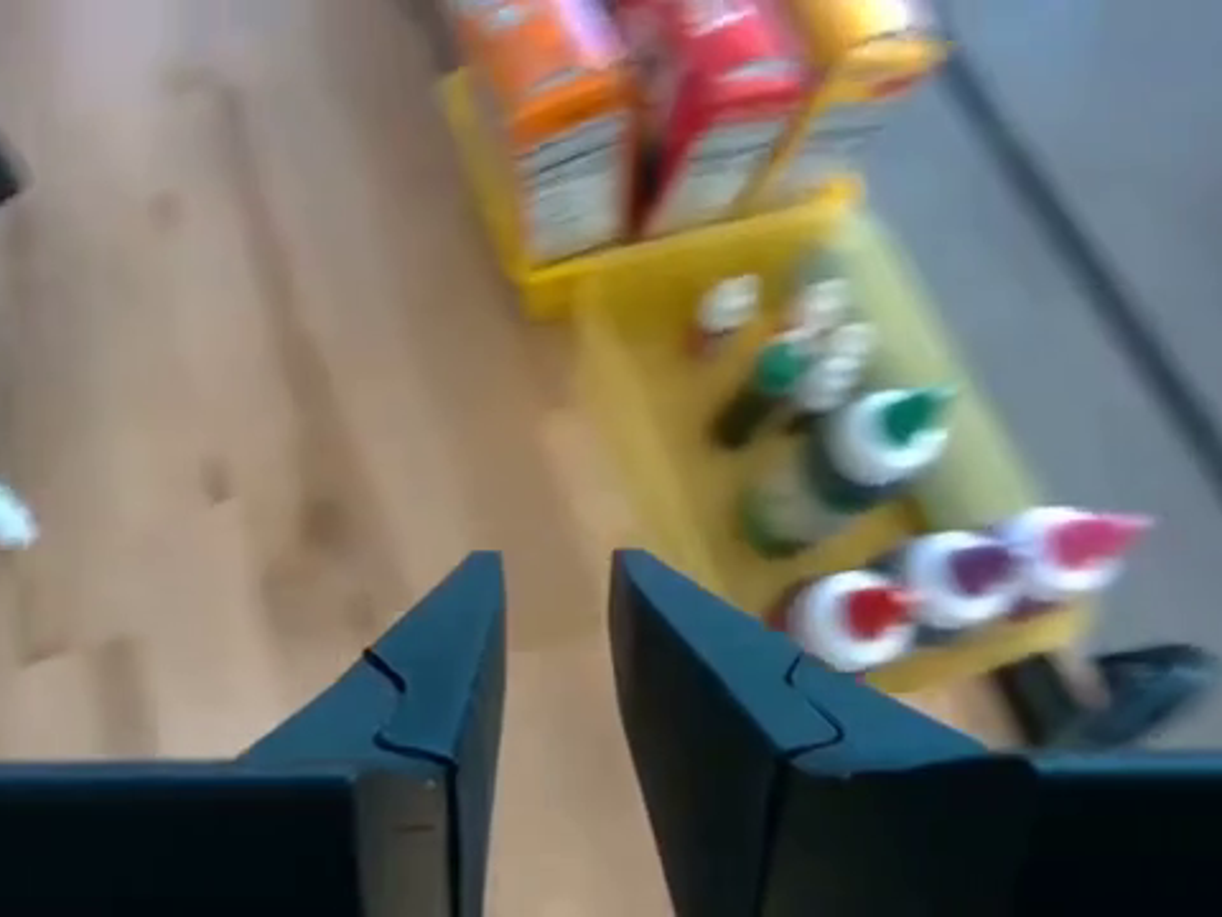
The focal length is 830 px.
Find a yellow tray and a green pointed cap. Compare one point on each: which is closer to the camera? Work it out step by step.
Yellow tray: pixel (678, 393), depth ≈ 37.0 cm
Green pointed cap: pixel (915, 411), depth ≈ 25.1 cm
Comparison: 25.1 < 37.0
Answer: green pointed cap
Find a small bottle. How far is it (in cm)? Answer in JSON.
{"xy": [846, 612], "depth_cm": 23.4}
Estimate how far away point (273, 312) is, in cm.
37.3
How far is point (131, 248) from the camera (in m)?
0.381
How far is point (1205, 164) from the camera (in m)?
1.608
